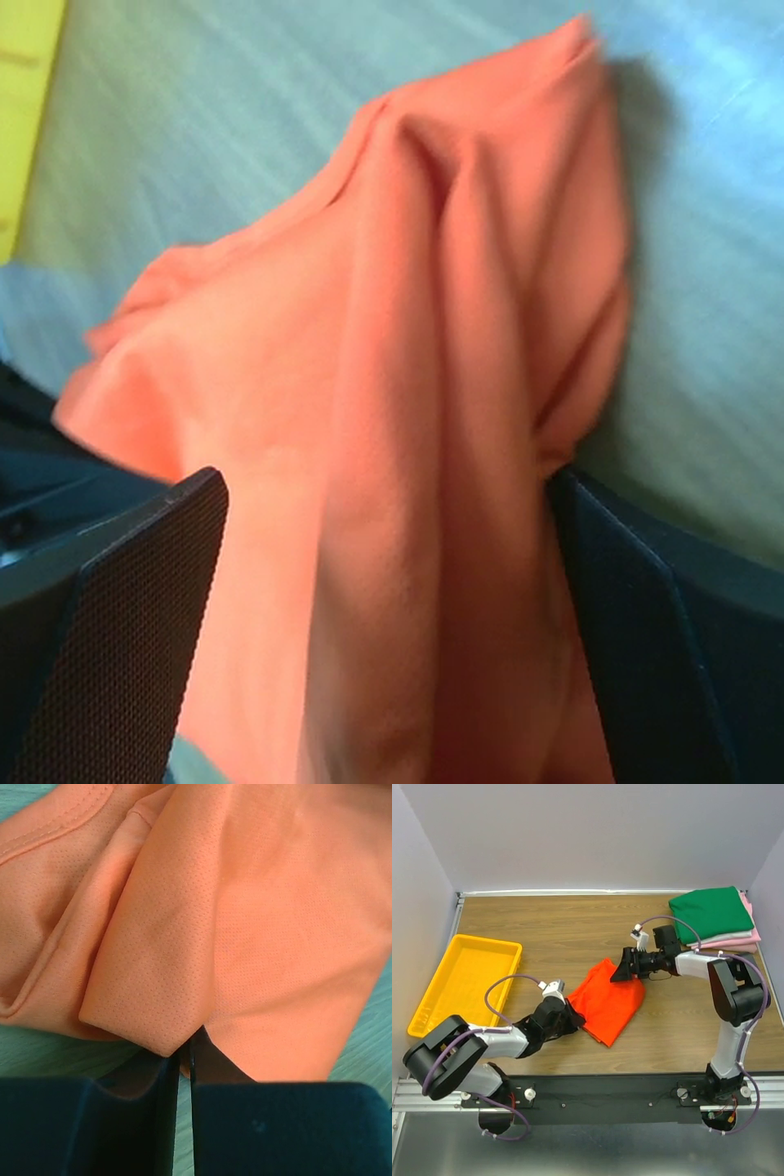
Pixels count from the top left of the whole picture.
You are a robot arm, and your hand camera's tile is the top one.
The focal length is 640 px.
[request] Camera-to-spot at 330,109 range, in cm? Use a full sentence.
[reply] Looking through the camera, the spot at 330,109 is about 20.1cm away.
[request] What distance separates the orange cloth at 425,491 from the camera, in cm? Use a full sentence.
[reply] Relative to the camera, the orange cloth at 425,491 sits at a depth of 11.8cm.
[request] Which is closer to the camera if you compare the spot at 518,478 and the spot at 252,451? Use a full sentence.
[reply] Between the spot at 518,478 and the spot at 252,451, the lens is nearest to the spot at 518,478.
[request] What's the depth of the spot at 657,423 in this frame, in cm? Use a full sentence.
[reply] Relative to the camera, the spot at 657,423 sits at a depth of 13.3cm.
